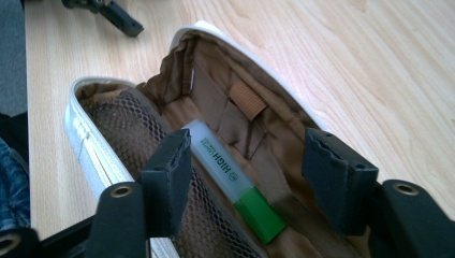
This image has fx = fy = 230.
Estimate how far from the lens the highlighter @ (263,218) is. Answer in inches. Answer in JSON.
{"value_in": 7.2}
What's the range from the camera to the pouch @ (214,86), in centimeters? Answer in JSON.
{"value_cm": 17.7}
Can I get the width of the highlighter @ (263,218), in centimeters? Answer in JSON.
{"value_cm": 2.3}
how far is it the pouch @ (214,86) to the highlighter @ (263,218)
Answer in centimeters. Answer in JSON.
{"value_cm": 11.0}
